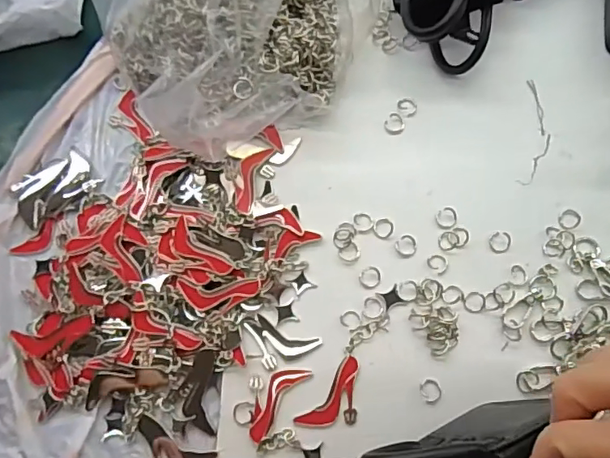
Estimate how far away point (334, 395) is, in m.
0.295
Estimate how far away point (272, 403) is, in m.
0.296
